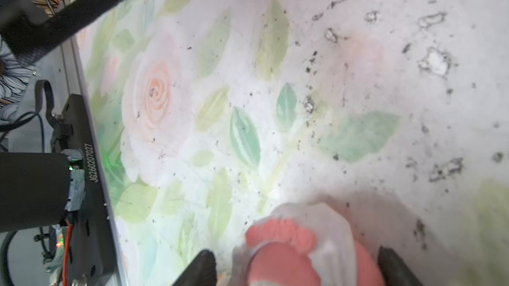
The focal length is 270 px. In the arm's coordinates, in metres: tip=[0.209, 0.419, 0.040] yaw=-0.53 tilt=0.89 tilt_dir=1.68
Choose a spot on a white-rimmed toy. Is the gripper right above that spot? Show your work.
White-rimmed toy: at (305, 276)
Where the gripper would land: (291, 264)
Error right in the image ~ 0.011 m
Error up in the image ~ 0.001 m
Image right, in the arm's axes = (cos(yaw), sin(yaw)) = (cos(-0.53), sin(-0.53)) = (0.863, -0.506)
Image up, in the arm's axes = (-sin(yaw), cos(yaw)) = (0.506, 0.863)
Move = error right * image right + error up * image up = 0.011 * (0.863, -0.506) + 0.001 * (0.506, 0.863) = (0.010, -0.005) m
Goal = tip + move = (0.209, 0.419) + (0.010, -0.005) = (0.219, 0.414) m
Distance to move = sqrt(0.010**2 + (-0.005)**2) = 0.011 m
Lined up (within 0.02 m)? 0.011 < 0.02, so yes
